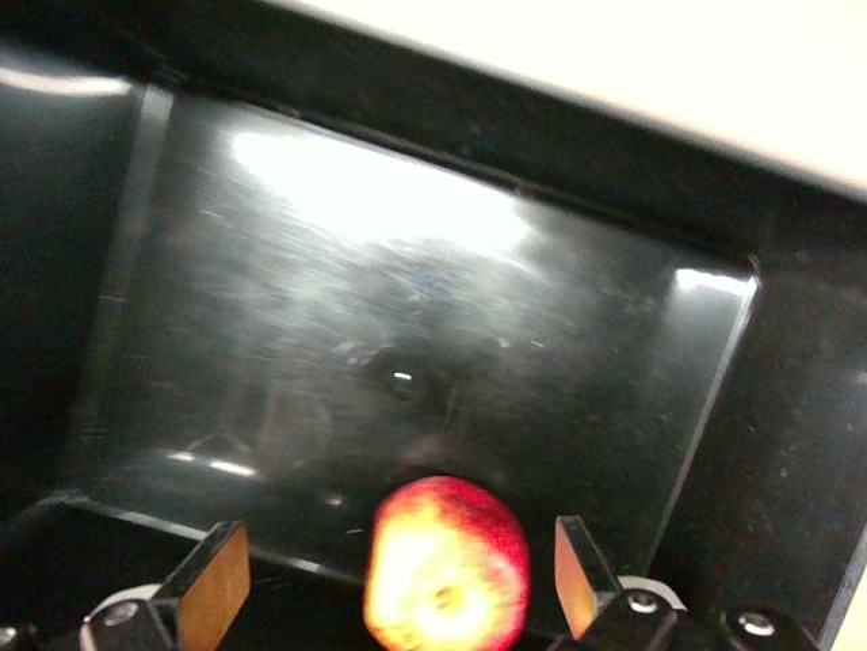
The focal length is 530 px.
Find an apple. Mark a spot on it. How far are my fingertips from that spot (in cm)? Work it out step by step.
Where the fingertips would meet: pixel (404, 530), depth ≈ 16.4 cm
Apple: pixel (447, 563), depth ≈ 20.7 cm
Ahead = object depth − fingertip depth = 20.7 − 16.4 = 4.3 cm
Right of the fingertips ≈ 1.4 cm
Down from the fingertips ≈ 2.9 cm
Distance = √(ahead² + right² + down²) = √(4.3² + 1.4² + 2.9²) = 5.4 cm
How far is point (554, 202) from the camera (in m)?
0.25
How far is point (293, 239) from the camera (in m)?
0.25
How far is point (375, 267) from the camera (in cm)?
25.5
